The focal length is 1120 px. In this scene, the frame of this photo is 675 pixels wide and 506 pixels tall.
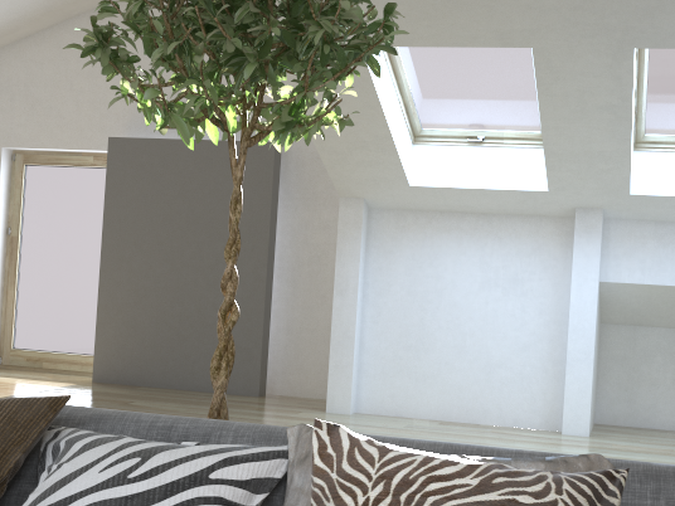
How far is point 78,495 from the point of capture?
6.77 feet

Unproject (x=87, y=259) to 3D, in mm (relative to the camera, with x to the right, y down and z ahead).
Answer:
(-2416, 70, 10836)

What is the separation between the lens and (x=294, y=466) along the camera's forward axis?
7.07 ft

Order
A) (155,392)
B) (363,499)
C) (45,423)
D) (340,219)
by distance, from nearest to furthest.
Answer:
(363,499)
(45,423)
(340,219)
(155,392)

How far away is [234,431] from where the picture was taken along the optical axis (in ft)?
7.60

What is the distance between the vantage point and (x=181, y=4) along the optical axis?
268 cm

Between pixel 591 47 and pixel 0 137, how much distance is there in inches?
254

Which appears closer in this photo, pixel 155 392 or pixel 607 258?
pixel 607 258

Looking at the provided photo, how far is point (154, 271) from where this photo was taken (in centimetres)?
1008

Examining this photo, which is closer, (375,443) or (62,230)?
(375,443)

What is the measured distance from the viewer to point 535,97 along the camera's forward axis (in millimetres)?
7843

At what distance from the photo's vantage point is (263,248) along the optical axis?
9.81 metres

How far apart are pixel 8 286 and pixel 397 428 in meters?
4.79

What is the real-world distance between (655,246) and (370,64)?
6.08 meters

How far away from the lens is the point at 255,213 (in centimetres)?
985

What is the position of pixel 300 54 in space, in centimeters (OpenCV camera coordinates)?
(-9, -46, 261)

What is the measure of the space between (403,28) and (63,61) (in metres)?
5.12

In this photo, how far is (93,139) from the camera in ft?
34.9

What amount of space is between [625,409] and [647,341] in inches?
23.5

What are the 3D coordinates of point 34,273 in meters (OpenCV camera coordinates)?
(-2.97, 0.21, 10.98)

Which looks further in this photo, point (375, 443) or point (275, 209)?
point (275, 209)

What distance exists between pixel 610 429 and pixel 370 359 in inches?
78.7

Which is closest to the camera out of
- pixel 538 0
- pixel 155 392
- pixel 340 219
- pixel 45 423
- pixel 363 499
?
pixel 363 499
